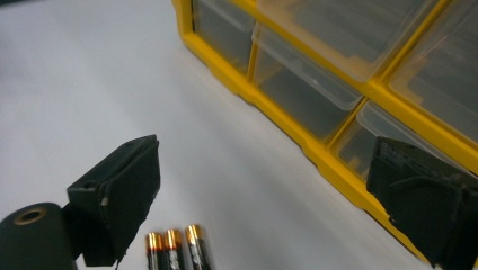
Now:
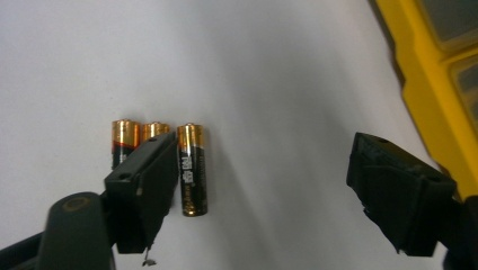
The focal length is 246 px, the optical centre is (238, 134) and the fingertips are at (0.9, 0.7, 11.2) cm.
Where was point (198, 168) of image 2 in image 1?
[202, 251]
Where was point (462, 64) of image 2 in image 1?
[336, 146]
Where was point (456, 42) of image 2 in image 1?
[327, 137]
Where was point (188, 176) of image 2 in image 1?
[197, 258]
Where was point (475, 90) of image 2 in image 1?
[354, 158]
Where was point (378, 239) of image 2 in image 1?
out of view
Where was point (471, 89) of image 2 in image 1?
[352, 158]
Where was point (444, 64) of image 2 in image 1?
[327, 150]
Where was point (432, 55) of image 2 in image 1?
[319, 147]
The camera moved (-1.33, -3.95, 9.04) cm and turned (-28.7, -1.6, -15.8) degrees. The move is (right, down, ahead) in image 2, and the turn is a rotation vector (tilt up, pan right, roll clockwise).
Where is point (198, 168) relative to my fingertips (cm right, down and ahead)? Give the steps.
Same point in image 1: (202, 251)
Lens distortion: small
Without the rotation = (202, 251) rotated by (28.7, 1.6, 15.8) degrees = (200, 109)
Disparity in y = 109 − 168 = -59 px
Pixels from centre = 109 − 134 = -25 px
Depth = (focal length × move down − pixels from centre × move ahead) ÷ disparity = (246 × (-3.95) − (-25) × 9.04) ÷ (-59) = (-971.7 − (-226)) ÷ (-59) = -745.7 ÷ (-59) = 12.6 cm
Right of the camera = (x − centre x) × depth ÷ focal length = (198 − 238) × 12.6 ÷ 246 = -2.0 cm
Down from the camera = (y − centre y) × depth ÷ focal length = (168 − 134) × 12.6 ÷ 246 = 1.7 cm
From the fingertips = (right, down, depth) − fingertips = (-2.0, 1.7, 12.6) − (0.9, 0.7, 11.2) = (-2.9, 1.0, 1.4) cm
Would closing now pinch that exact spot? maybe
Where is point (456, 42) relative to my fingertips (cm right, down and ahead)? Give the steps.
Same point in image 1: (327, 137)
Lens distortion: small
Without the rotation = (327, 137) rotated by (28.7, 1.6, 15.8) degrees = (358, 35)
Disparity in x = 358 − 456 = -98 px
Pixels from centre = 358 − 238 = 120 px
Depth = (focal length × move right − pixels from centre × move ahead) ÷ disparity = (246 × (-1.33) − 120 × 9.04) ÷ (-98) = (-327.18 − 1084.8) ÷ (-98) = -1411.98 ÷ (-98) = 14.4 cm
Right of the camera = (x − centre x) × depth ÷ focal length = (456 − 238) × 14.4 ÷ 246 = 12.8 cm
Down from the camera = (y − centre y) × depth ÷ focal length = (42 − 134) × 14.4 ÷ 246 = -5.4 cm
From the fingertips = (right, down, depth) − fingertips = (12.8, -5.4, 14.4) − (0.9, 0.7, 11.2) = (11.9, -6.1, 3.2) cm
Would closing now pinch that exact spot? no
